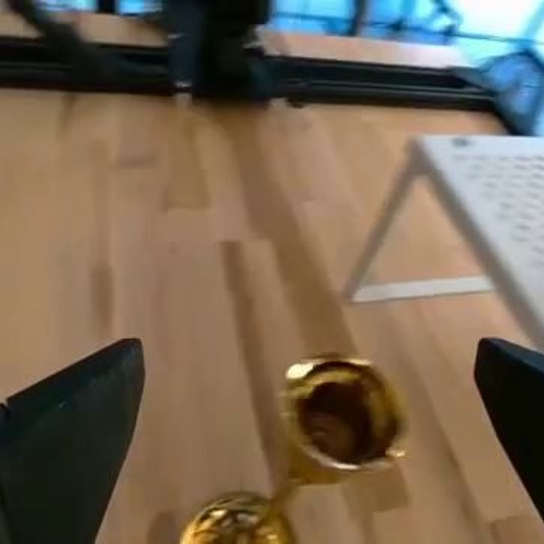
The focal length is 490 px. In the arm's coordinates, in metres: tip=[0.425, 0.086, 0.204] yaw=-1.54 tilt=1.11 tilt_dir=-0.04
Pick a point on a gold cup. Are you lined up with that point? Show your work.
Gold cup: pixel (343, 416)
Going straight down, the gripper lands at: (300, 409)
Error right in the image ≈ 0.013 m
Error up in the image ≈ 0.002 m
Image right, in the arm's axes = (cos(yaw), sin(yaw)) = (cos(-1.54), sin(-1.54)) = (0.031, -1.000)
Image up, in the arm's axes = (-sin(yaw), cos(yaw)) = (1.000, 0.031)
Move = error right × image right + error up × image up = 0.013 × (0.031, -1.000) + 0.002 × (1.000, 0.031) = (0.002, -0.013) m
Target = tip + move = (0.425, 0.086) + (0.002, -0.013) = (0.427, 0.073) m
Distance to move = √(0.002² + (-0.013)²) = 0.013 m
Lined up (within 0.02 m)? 0.013 < 0.02, so yes
